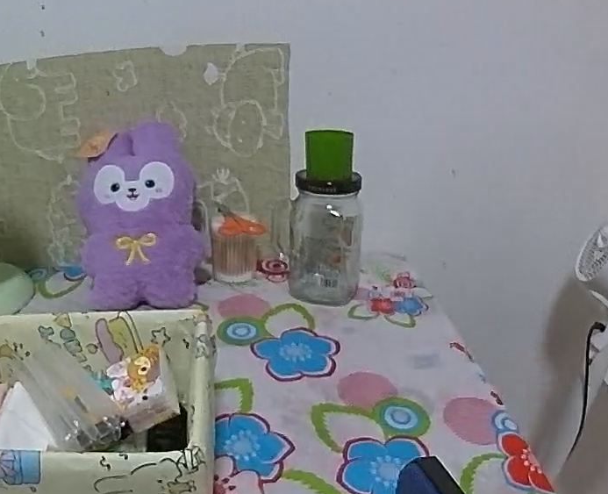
### If I'm looking through this camera, how far away is the spot at pixel <441, 265>? Give it in cm.
76.9 cm.

### If I'm looking through this camera, how far away is the spot at pixel <600, 443>? Give it in cm.
98.7 cm.

### If I'm looking through this camera, how far away is the spot at pixel <335, 370>? Give it in cm.
48.2 cm.

### If I'm looking through this camera, how far away is the spot at pixel <325, 3>? Give it in cm.
62.3 cm.

### If I'm looking through this camera, how far away is the spot at pixel <203, 108>? Give it in cm.
64.7 cm.

### If I'm looking through this camera, how far away is the spot at pixel <50, 467>? Give it in cm.
22.5 cm.

